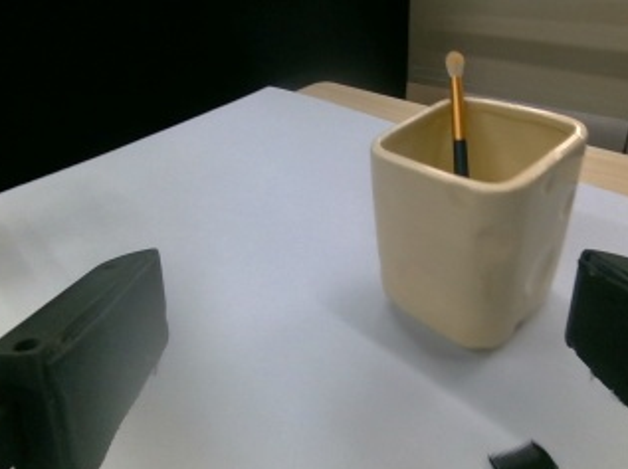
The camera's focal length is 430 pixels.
i wonder if the cup at pixel 476,232 is wider than 0.3 metres
Yes or no?
No
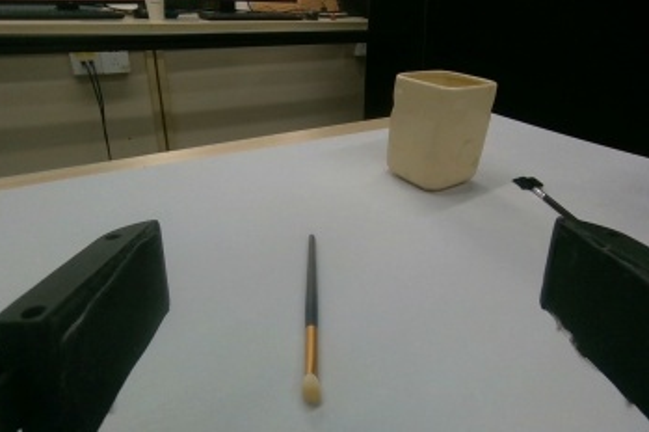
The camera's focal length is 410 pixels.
i wonder if the cream square cup at pixel 439,127 is wider than 0.042 metres
Yes or no?
Yes
